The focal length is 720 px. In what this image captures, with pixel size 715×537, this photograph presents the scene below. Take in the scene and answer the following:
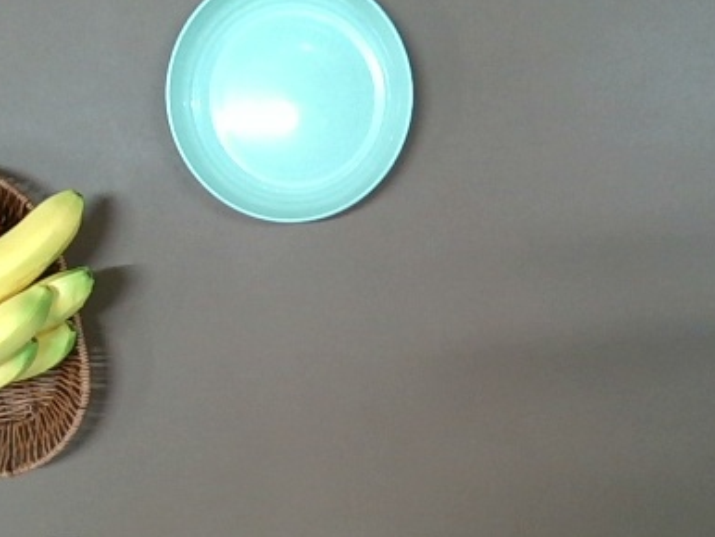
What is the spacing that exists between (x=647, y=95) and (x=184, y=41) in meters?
0.38

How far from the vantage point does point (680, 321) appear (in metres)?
0.62

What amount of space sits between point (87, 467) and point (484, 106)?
0.48 m

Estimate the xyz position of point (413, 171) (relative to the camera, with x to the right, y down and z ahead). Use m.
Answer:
(0.047, -0.081, 0.610)

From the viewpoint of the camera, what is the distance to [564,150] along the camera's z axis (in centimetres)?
60.5

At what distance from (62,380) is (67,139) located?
211 mm

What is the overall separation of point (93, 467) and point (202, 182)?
0.954ft

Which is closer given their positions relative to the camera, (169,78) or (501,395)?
(169,78)

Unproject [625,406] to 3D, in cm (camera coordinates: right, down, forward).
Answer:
(23.6, 12.2, 63.2)

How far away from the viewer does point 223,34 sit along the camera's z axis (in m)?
0.59

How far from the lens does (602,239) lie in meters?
0.61

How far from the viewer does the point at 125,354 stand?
639mm

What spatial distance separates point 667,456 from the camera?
0.64 metres

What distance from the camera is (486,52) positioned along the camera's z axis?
0.60 meters

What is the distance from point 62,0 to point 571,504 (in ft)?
2.04

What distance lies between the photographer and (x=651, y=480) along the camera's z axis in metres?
0.64

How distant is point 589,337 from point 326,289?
232mm

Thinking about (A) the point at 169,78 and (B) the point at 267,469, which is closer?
(A) the point at 169,78

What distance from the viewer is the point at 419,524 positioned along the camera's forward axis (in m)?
0.65

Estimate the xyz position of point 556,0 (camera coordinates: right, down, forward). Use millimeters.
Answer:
(159, -213, 590)
